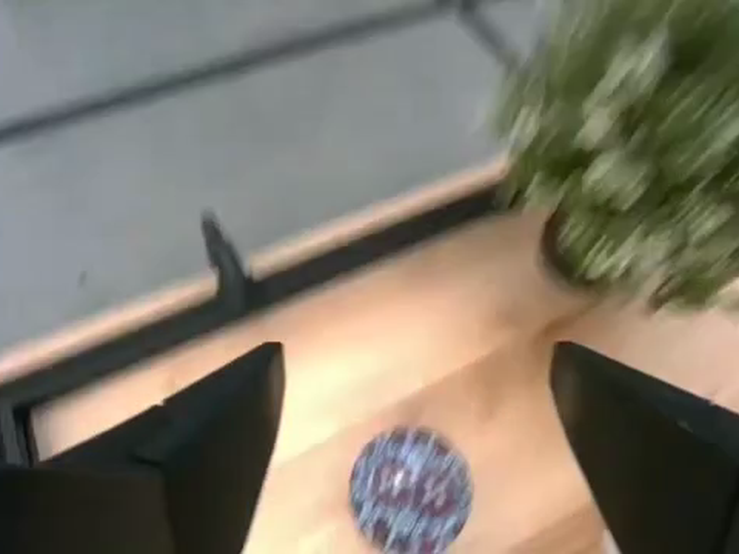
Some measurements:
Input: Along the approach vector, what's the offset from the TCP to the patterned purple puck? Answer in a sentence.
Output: For the fingertips to be even with the patterned purple puck, the arm must advance 0.101 m.
